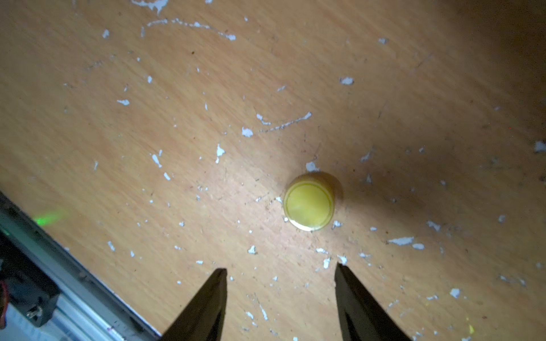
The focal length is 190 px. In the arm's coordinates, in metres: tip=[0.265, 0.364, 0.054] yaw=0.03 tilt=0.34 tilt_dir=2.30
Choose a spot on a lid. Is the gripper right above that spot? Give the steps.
Lid: at (309, 204)
Going straight down, the gripper lands at: (291, 229)
Error right in the image ~ 0.012 m
Error up in the image ~ 0.024 m
Image right, in the arm's axes = (cos(yaw), sin(yaw)) = (cos(0.03), sin(0.03)) = (1.000, 0.030)
Image up, in the arm's axes = (-sin(yaw), cos(yaw)) = (-0.030, 1.000)
Move = error right * image right + error up * image up = 0.012 * (1.000, 0.030) + 0.024 * (-0.030, 1.000) = (0.011, 0.024) m
Target = tip + move = (0.265, 0.364) + (0.011, 0.024) = (0.276, 0.388) m
Length of the move = sqrt(0.011**2 + 0.024**2) = 0.026 m
Lined up (within 0.02 m)? 0.026 >= 0.02, so no
